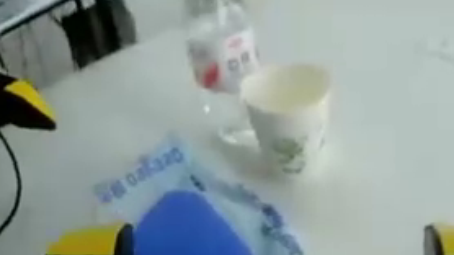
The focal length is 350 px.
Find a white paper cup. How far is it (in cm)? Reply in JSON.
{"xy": [284, 97], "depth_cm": 27.1}
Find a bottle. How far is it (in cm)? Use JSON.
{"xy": [222, 44], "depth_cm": 28.4}
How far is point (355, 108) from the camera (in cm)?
35.6
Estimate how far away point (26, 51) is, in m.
0.845
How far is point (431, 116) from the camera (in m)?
0.323
